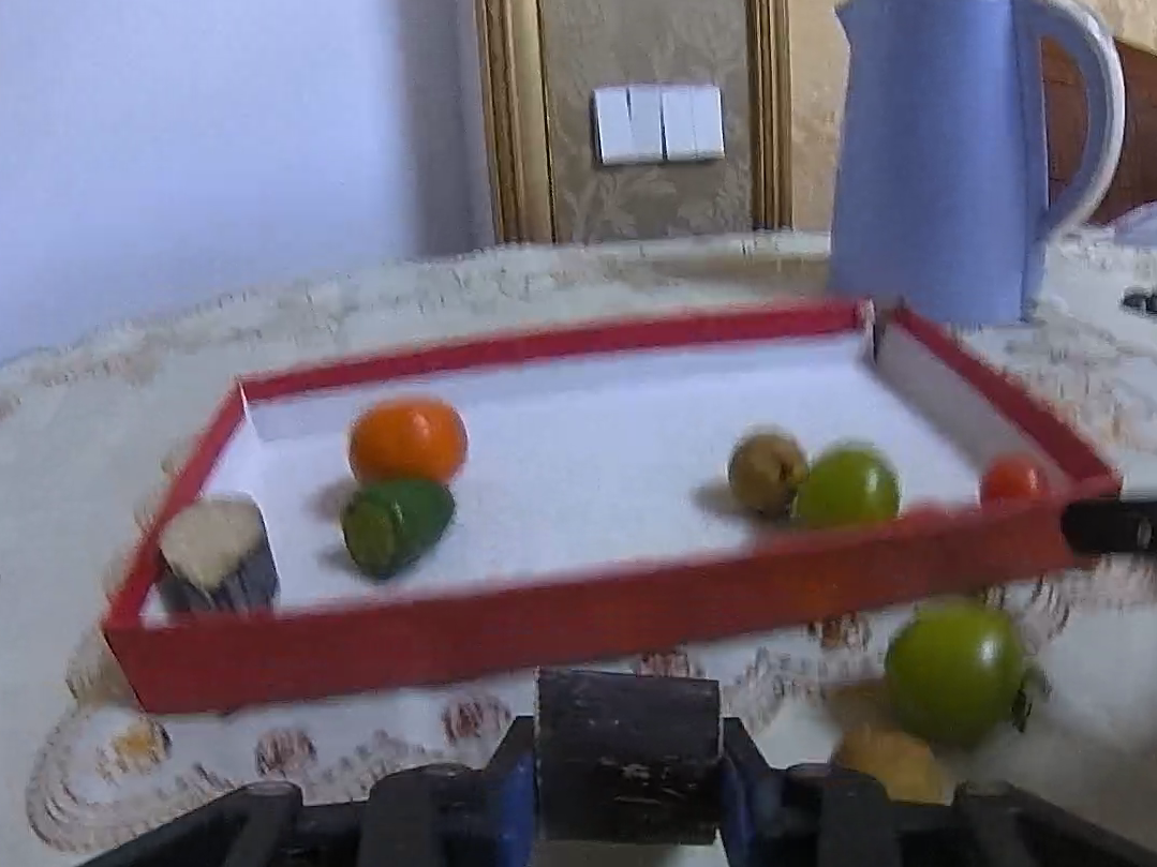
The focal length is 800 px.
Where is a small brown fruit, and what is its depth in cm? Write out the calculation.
Location: (769, 464)
Edge pixels: (747, 509), (785, 434)
Size in the image = √((785 - 747)² + (509 - 434)²) = 84 px
Actual size ≈ 2.9 cm
Distance = focal length · actual size / size in the image = 800 · 2.9 / 84 = 27.6 cm
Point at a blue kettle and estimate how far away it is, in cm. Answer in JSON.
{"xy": [942, 218], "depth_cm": 43.5}
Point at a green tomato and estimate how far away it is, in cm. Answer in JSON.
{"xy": [953, 668], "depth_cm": 17.0}
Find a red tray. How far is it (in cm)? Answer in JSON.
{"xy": [590, 542], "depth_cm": 26.2}
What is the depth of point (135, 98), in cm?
67.0
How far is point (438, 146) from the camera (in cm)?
85.9
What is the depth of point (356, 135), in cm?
81.3
